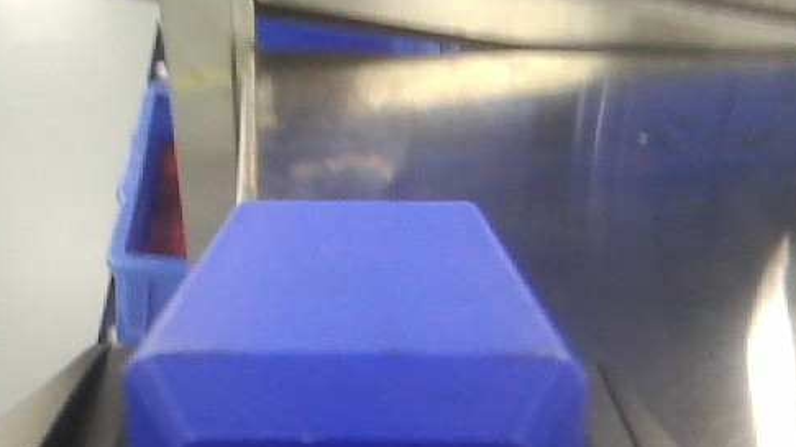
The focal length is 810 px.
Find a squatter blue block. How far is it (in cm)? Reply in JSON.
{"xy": [356, 391], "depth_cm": 7.3}
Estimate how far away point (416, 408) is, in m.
0.07
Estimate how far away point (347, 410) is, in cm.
7.1
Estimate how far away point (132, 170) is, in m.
0.95
